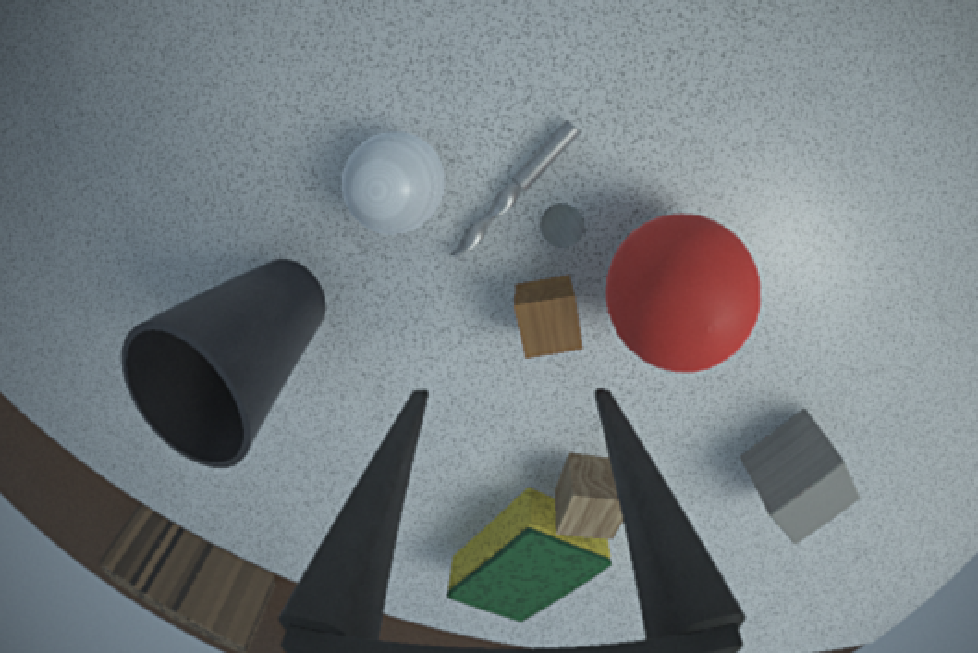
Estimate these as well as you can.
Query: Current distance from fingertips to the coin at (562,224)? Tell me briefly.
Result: Looks like 8.2 cm.
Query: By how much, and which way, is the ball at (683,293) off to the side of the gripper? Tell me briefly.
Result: Best guess: 5.9 cm to the right.
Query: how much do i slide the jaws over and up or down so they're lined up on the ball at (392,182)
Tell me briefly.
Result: Jog 4.3 cm to the left and 7.6 cm up.
